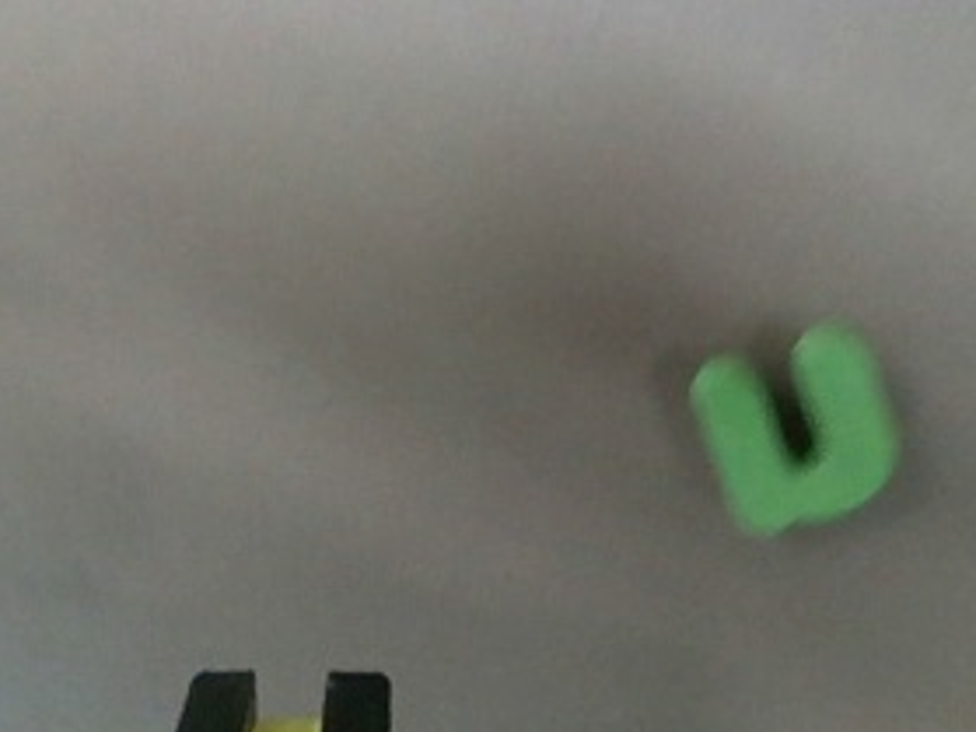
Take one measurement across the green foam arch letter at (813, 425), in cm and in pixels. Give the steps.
Actual span ≈ 2.5 cm
Endpoints: (710, 460), (886, 401)
Span in the image = √((886 − 710)² + (460 − 401)²) = 186 px
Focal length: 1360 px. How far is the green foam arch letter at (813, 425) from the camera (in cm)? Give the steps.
Distance from the camera = focal length × actual span / span in the image = 1360 × 2.5 / 186 = 18.3 cm
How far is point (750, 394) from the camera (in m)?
0.186
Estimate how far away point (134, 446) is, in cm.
20.5
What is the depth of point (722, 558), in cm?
19.9
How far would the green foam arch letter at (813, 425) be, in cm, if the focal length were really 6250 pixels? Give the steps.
Distance from the camera = focal length × actual span / span in the image = 6250 × 2.5 / 186 = 84.0 cm
